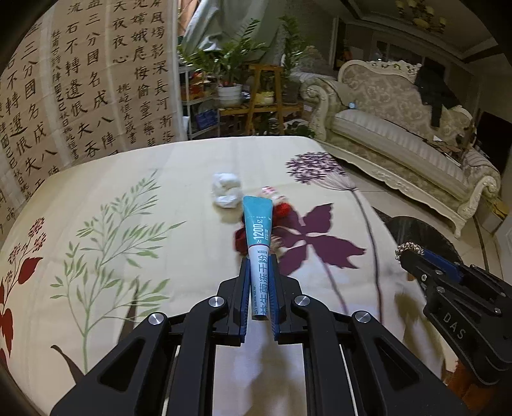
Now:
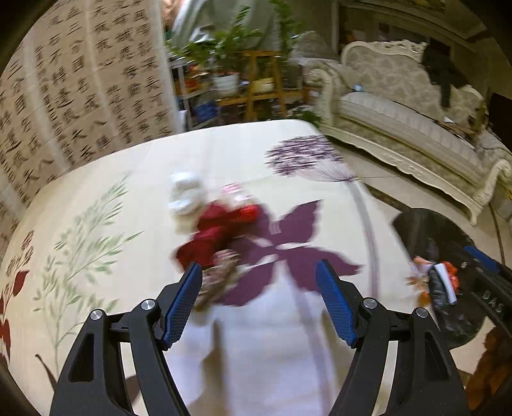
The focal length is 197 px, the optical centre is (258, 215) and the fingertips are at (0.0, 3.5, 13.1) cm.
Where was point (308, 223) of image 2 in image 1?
[326, 219]
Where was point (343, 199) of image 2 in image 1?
[349, 203]
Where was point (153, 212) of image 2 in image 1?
[193, 205]
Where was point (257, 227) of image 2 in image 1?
[288, 220]
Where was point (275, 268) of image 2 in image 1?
[307, 249]
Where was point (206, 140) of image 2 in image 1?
[231, 147]
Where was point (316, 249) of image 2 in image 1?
[334, 237]
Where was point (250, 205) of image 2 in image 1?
[284, 203]
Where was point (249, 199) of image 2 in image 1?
[283, 198]
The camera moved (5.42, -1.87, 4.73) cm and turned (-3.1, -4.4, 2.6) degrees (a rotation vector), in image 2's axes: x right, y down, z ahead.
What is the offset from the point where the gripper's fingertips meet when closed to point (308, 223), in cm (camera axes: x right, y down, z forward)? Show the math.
In image 1: (326, 219)
Lens distortion: too large to triangulate
Depth by eye: about 17.7 cm
Right of the camera = (x - centre x) * depth / focal length = (308 - 258) * 17.7 / 197 = 4.5 cm
Down from the camera = (y - centre y) * depth / focal length = (223 - 215) * 17.7 / 197 = 0.7 cm
Offset = (right, down, depth) - fingertips = (4.5, 0.7, 17.7) - (0.0, 3.5, 13.1) = (4.5, -2.8, 4.6) cm
Between the fingers? no
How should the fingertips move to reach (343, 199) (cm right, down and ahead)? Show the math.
In image 1: (349, 203)
Lens distortion: too large to triangulate
Depth by eye: about 19.5 cm
Right of the camera: about 9.1 cm
Down from the camera: about -1.7 cm
Offset = (right, down, depth) - fingertips = (9.1, -1.7, 19.5) - (0.0, 3.5, 13.1) = (9.1, -5.2, 6.4) cm
Between the fingers? no
